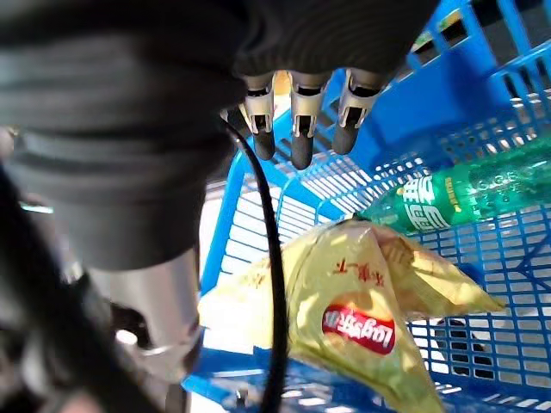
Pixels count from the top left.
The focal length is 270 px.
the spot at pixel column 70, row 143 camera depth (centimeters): 6.8
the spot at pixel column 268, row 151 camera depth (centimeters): 20.9
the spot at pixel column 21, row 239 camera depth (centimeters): 9.9
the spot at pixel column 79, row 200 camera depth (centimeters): 7.6
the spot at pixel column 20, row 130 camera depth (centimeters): 6.7
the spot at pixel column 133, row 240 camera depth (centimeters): 9.0
